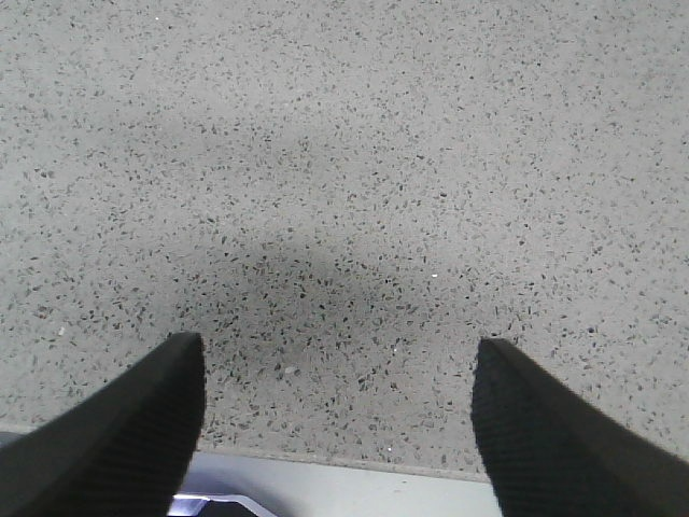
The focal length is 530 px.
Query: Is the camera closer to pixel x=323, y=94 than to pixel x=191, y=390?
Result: Nope.
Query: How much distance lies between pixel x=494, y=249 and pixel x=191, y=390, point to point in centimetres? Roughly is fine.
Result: 20 centimeters.
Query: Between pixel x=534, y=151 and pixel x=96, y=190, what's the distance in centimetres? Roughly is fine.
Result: 23 centimeters.
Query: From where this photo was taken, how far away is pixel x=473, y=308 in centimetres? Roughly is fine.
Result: 25 centimeters.
